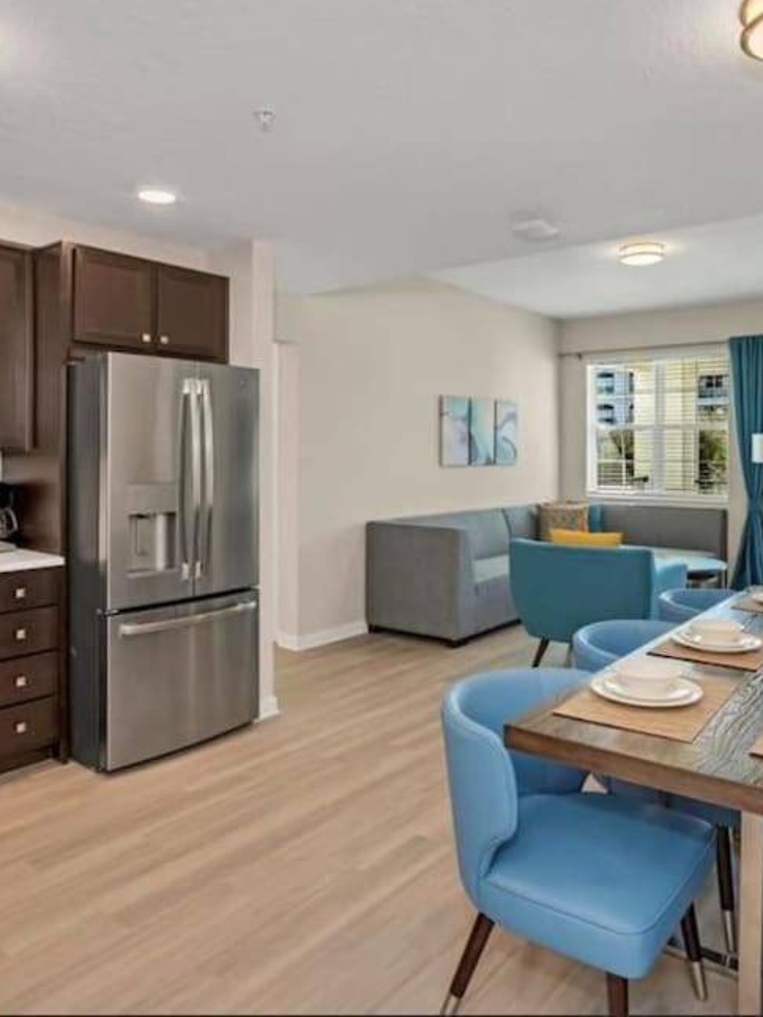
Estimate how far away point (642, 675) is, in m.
1.892
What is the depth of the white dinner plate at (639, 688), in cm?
185.4
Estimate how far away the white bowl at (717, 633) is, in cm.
234.8
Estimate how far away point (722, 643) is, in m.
2.295
